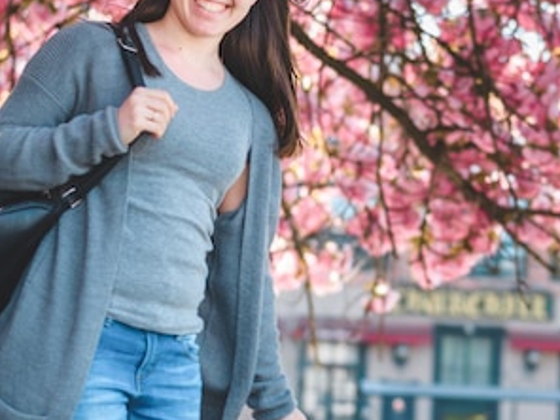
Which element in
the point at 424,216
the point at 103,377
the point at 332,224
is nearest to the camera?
the point at 103,377

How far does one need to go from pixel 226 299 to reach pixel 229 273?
50 mm

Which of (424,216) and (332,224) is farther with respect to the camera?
(332,224)

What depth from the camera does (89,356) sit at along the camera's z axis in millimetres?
3075

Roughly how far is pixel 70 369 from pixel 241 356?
1.52ft

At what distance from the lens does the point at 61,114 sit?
322cm

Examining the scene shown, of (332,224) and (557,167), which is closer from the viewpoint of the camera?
(557,167)

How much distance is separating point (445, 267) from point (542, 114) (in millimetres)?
813

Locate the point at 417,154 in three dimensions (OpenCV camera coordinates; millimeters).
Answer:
(619, -252, 8430)

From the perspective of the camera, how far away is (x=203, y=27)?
130 inches

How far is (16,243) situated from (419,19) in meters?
4.88

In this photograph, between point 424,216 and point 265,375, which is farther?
point 424,216

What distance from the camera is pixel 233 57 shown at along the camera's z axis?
11.3 ft

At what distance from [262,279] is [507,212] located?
433 centimetres

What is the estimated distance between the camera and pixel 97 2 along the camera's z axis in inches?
317

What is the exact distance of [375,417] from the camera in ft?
110

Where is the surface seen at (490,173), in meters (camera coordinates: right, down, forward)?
(0.87, -0.15, 7.66)

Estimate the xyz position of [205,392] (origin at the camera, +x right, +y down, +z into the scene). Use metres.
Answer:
(-0.14, 0.34, 3.48)

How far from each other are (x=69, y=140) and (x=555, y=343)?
31.7m

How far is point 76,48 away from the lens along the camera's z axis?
10.6 feet

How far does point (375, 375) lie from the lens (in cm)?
3375

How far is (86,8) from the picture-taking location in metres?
8.05

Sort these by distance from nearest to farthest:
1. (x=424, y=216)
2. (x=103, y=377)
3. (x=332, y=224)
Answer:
(x=103, y=377)
(x=424, y=216)
(x=332, y=224)
